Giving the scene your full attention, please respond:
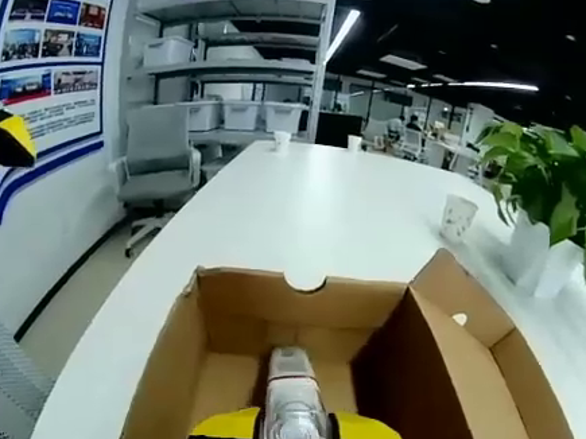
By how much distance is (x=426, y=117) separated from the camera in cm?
569.2

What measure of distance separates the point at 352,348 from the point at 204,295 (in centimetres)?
12.3

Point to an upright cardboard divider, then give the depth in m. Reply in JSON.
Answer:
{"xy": [411, 365], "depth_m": 0.152}

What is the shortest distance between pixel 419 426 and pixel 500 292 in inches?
13.97

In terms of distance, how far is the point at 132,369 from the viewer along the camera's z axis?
189 mm

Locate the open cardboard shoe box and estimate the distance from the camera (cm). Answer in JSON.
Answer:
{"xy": [445, 379], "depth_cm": 11.8}

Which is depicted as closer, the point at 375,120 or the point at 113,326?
the point at 113,326

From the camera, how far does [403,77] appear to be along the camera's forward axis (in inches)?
218.54

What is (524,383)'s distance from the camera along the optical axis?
0.540 ft

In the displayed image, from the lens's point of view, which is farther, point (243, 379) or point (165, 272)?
point (165, 272)

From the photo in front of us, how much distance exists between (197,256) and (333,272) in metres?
0.181

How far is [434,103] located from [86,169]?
21.513 ft

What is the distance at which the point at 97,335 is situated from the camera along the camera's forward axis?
21.5cm

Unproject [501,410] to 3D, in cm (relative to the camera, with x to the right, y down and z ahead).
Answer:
(15.5, 12.8, 13.0)

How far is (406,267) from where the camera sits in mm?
393

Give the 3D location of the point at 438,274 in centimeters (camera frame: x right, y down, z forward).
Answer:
(10.7, 3.6, 18.7)

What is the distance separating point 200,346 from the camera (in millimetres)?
189

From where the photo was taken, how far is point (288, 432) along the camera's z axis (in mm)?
82

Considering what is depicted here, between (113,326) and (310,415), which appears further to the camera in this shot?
(113,326)
